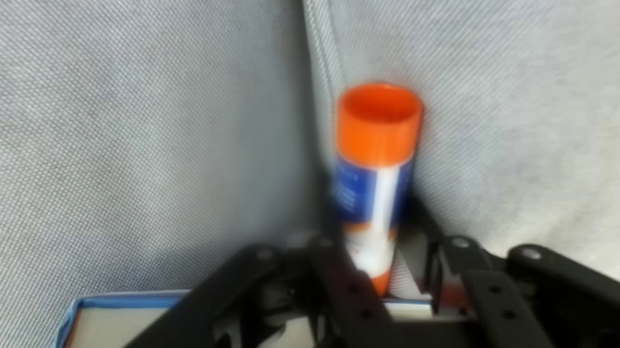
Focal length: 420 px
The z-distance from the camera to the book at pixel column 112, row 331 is 6 inches.
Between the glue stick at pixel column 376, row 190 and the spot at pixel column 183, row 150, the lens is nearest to the glue stick at pixel column 376, row 190.
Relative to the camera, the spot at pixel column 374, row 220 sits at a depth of 6 inches.
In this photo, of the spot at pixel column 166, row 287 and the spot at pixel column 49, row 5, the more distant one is the spot at pixel column 166, row 287.
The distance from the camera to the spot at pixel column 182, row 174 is 7 inches.
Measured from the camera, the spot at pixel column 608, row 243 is 6 inches away.
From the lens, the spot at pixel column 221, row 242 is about 8 inches away.
